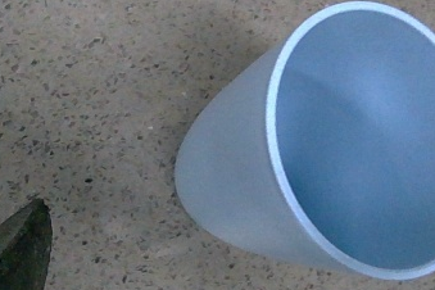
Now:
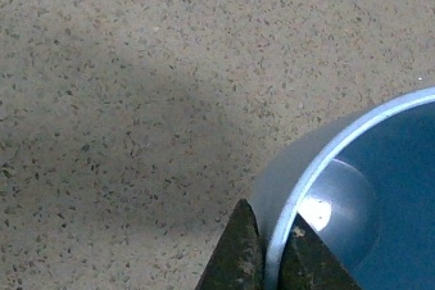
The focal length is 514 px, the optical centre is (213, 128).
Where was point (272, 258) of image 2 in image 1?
on the gripper
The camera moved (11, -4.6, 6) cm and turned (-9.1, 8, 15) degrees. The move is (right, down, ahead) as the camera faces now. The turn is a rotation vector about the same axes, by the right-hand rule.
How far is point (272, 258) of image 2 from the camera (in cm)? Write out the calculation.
Match in image 1: it moves with the camera, so can't triangulate
Depth ≈ 8.3 cm
